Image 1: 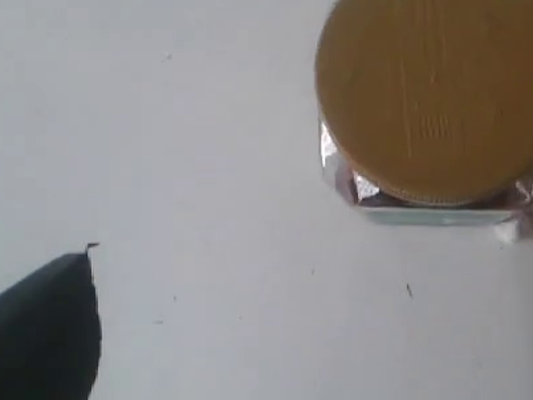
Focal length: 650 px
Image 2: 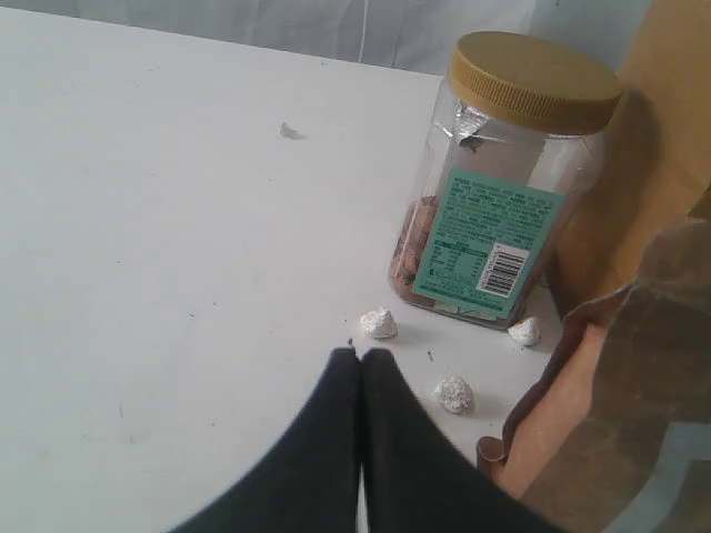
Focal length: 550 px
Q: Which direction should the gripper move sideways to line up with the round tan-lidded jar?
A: right
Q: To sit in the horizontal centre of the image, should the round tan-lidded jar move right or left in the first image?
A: left
